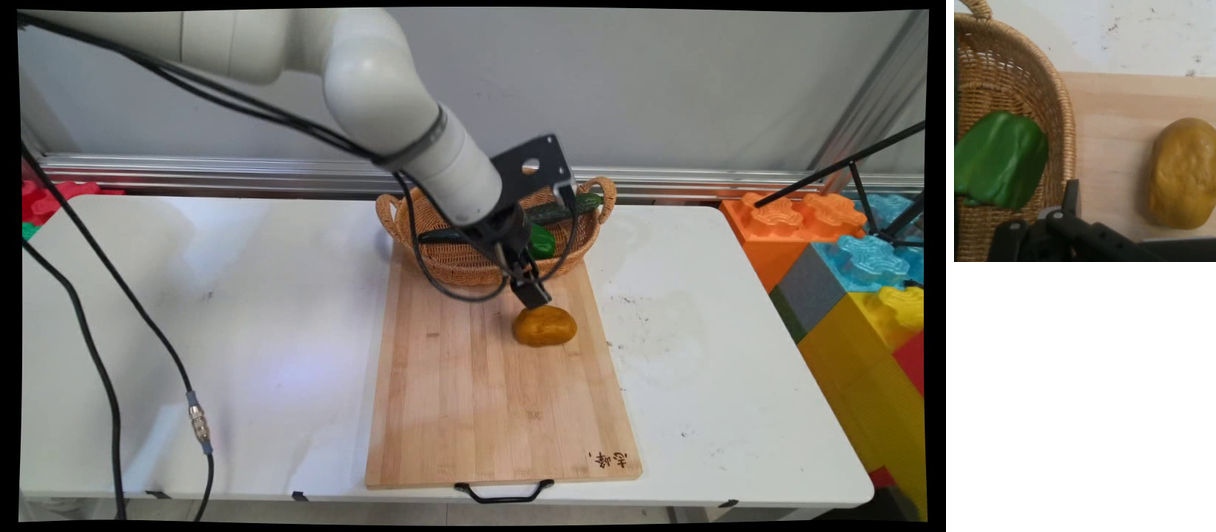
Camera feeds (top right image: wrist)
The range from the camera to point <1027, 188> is 0.299m.
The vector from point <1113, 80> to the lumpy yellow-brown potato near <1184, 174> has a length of 0.139m.
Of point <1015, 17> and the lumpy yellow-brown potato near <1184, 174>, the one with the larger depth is point <1015, 17>.
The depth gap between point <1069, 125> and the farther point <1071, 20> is 0.127m.
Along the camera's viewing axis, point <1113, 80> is 0.356m out.
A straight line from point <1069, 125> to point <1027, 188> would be 0.079m long.
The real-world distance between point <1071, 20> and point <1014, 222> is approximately 0.309m.
